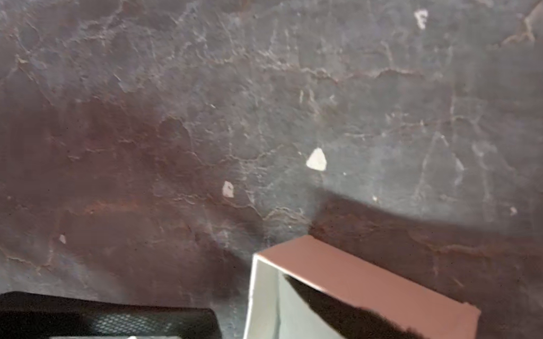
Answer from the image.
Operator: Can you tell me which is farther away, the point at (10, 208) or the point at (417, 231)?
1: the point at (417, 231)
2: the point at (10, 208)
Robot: 2: the point at (10, 208)
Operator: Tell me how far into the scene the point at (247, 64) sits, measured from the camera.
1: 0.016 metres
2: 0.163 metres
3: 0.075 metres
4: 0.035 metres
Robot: 2: 0.163 metres
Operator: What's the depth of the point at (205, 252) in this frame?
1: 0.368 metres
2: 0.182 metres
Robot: 2: 0.182 metres
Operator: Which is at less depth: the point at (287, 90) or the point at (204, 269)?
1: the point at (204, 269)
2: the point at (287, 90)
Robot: 2: the point at (287, 90)
